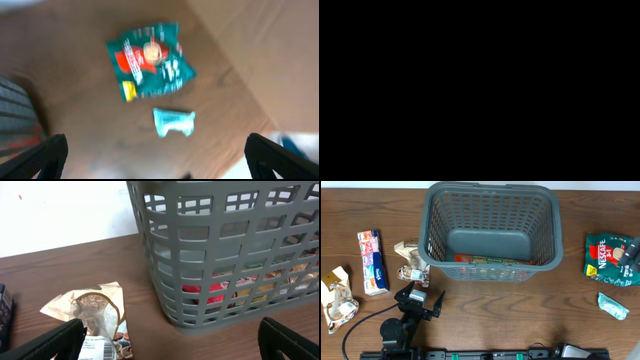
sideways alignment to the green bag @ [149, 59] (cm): 2.6 to the left
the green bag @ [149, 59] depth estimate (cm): 44.8
